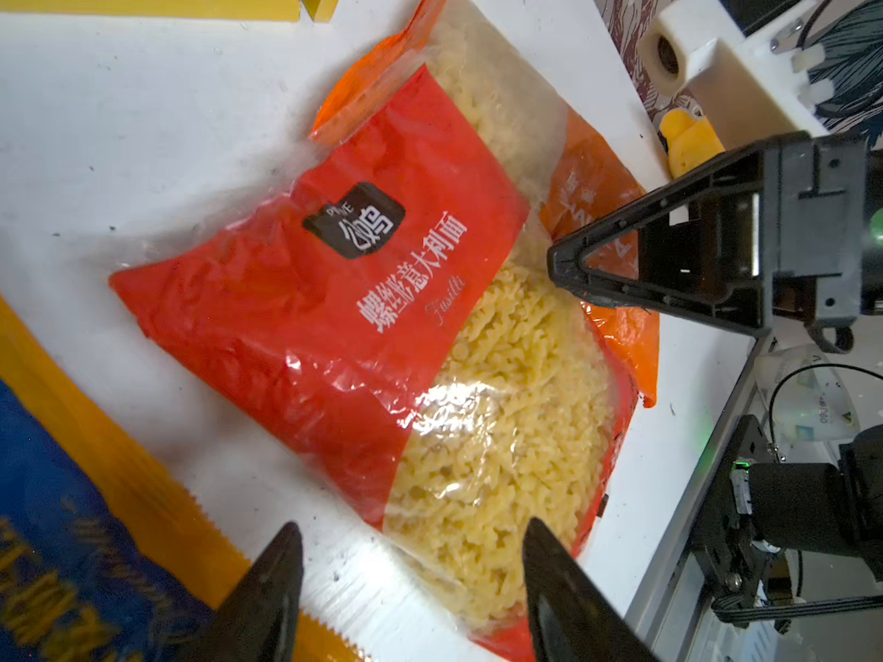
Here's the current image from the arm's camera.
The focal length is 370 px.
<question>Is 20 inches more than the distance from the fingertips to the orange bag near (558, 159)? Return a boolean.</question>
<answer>True</answer>
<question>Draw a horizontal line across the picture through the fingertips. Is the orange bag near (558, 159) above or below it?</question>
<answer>Above</answer>
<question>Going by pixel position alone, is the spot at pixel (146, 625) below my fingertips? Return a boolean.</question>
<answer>True</answer>
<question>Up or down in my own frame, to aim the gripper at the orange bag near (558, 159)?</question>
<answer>Up</answer>
